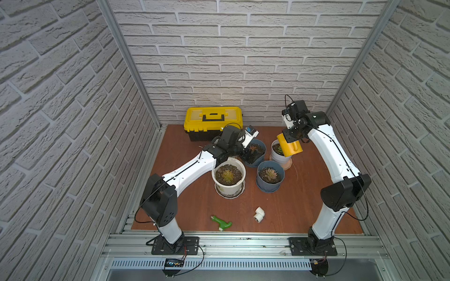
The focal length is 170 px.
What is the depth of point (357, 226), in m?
0.82
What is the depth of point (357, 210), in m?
0.91
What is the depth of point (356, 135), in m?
0.92
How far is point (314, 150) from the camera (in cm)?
110.3
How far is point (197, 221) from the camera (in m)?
0.82
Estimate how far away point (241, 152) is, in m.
0.71
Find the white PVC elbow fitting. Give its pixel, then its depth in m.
(260, 213), 0.820 m
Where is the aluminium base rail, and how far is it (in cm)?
(211, 245), 77.0 cm
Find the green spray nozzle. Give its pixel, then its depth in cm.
(223, 225), 80.2 cm
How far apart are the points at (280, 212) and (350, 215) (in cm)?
38.9
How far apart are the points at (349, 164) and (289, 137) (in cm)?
28.0
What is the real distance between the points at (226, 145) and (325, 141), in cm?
32.5
